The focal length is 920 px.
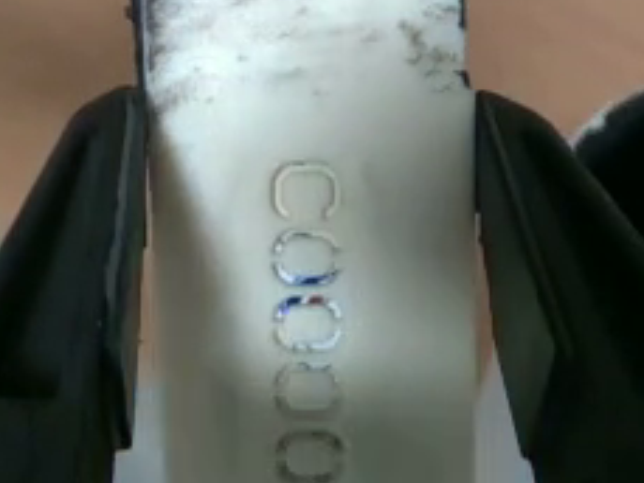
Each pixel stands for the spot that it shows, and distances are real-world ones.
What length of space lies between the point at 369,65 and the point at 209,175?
0.101 ft

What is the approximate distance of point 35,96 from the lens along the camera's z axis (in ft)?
2.00

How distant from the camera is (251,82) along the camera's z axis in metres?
0.14

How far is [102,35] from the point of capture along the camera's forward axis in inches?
25.58

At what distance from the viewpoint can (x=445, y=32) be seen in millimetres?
147

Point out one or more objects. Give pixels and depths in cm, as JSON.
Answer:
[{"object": "wide flat blade", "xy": [302, 175], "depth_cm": 14.0}]

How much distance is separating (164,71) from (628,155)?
209 millimetres

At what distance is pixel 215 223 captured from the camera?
0.458 ft

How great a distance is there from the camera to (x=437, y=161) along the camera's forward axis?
0.14m

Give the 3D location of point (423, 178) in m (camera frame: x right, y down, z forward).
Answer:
(0.015, -0.010, 0.145)

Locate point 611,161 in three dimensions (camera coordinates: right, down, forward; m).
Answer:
(0.093, -0.027, 0.306)

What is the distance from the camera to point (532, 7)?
666 millimetres

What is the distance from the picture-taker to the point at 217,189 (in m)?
0.14

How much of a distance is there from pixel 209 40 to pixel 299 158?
2.4cm
